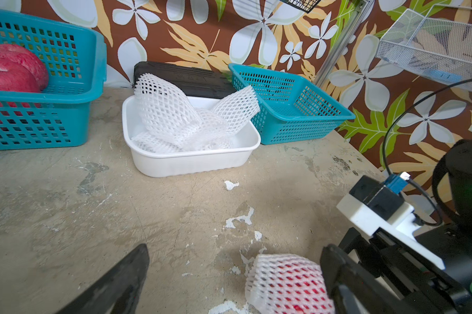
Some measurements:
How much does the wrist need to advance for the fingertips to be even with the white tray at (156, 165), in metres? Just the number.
0.168

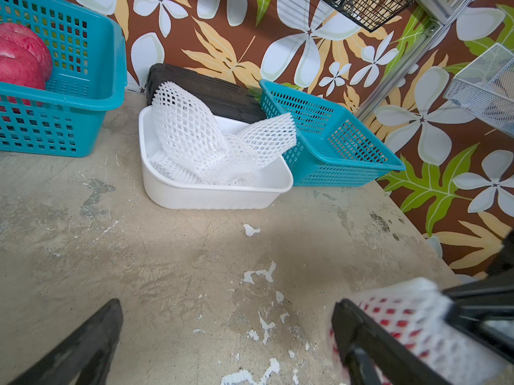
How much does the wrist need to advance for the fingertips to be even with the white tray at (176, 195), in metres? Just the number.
0.180

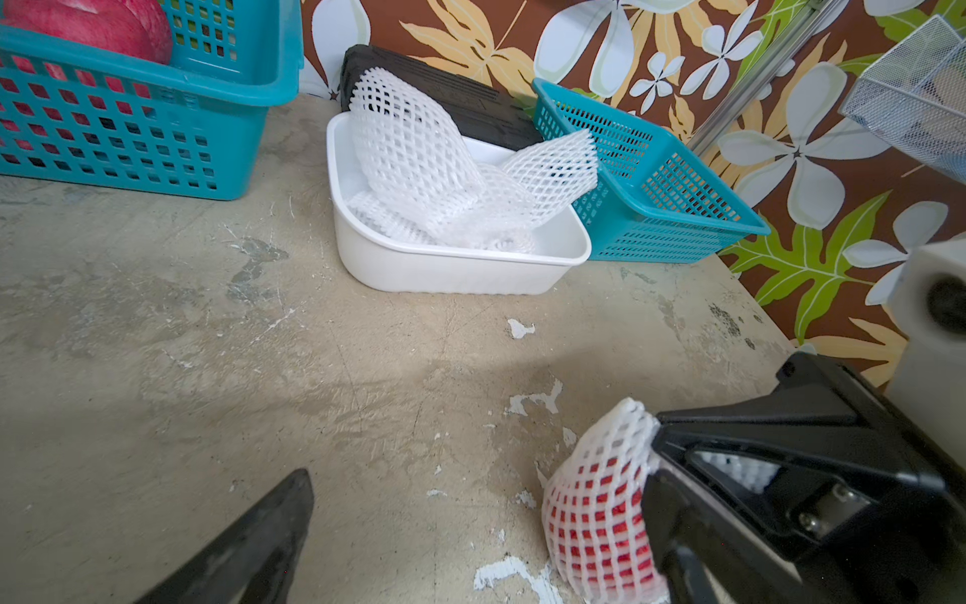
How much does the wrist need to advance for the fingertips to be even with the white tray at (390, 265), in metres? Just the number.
0.167

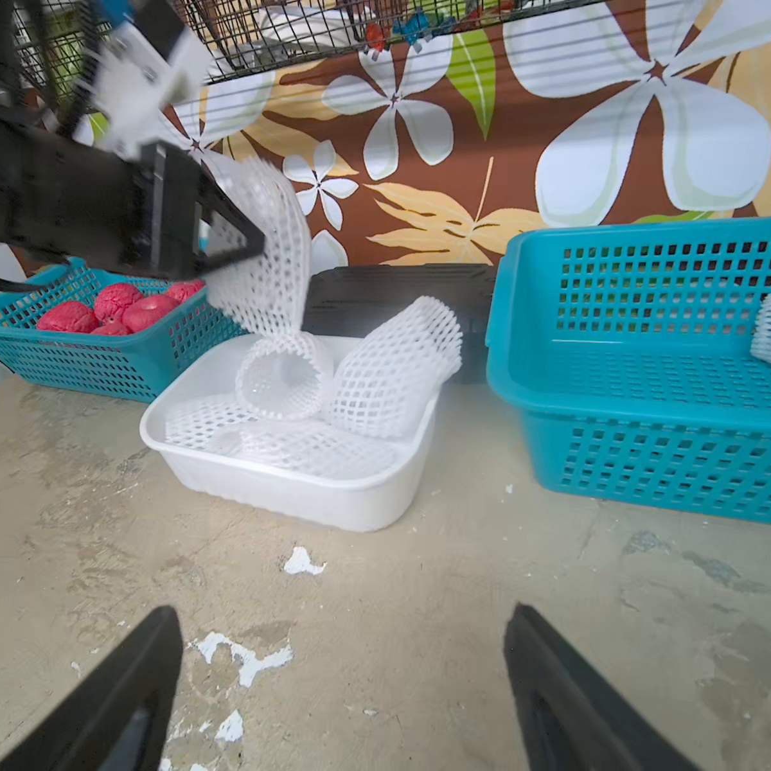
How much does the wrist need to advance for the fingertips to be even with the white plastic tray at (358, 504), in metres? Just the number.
0.164

